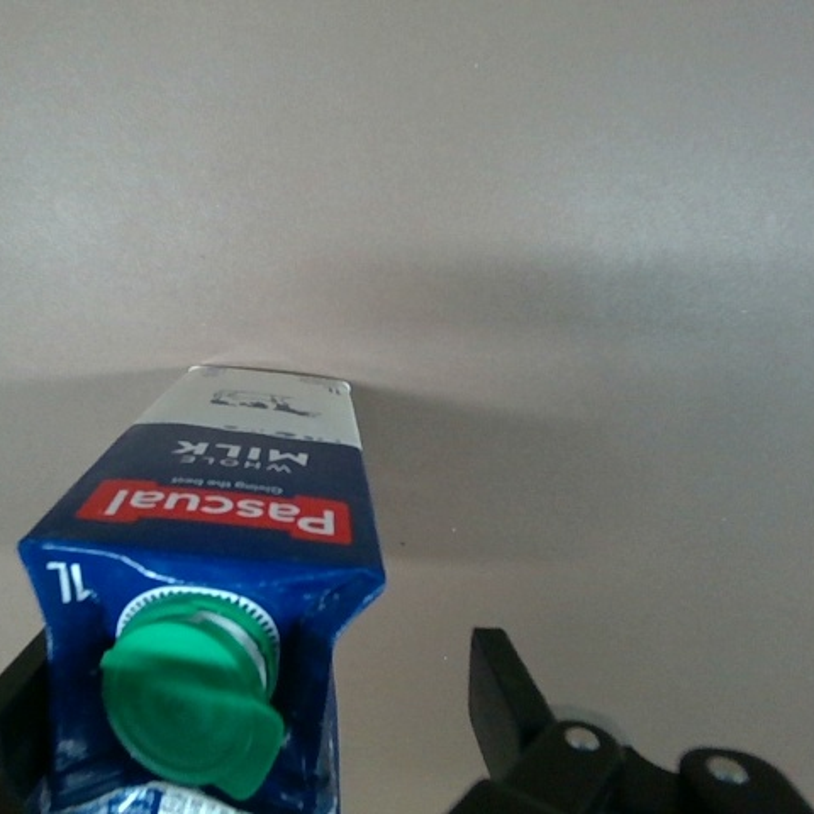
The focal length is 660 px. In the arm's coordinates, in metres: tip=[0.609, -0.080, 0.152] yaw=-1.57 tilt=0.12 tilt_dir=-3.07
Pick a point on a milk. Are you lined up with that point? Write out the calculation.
Milk: at (228, 507)
Spot straight below the gripper: (277, 662)
Error right in the image ≈ -0.009 m
Error up in the image ≈ 0.044 m
Image right, in the arm's axes = (cos(yaw), sin(yaw)) = (cos(-1.57), sin(-1.57)) = (0.001, -1.000)
Image up, in the arm's axes = (-sin(yaw), cos(yaw)) = (1.000, 0.001)
Move = error right × image right + error up × image up = -0.009 × (0.001, -1.000) + 0.044 × (1.000, 0.001) = (0.044, 0.009) m
Target = tip + move = (0.609, -0.080) + (0.044, 0.009) = (0.653, -0.071) m
Length of the move = √(0.044² + 0.009²) = 0.045 m
Lined up (within 0.02 m)? 0.045 ≥ 0.02, so no
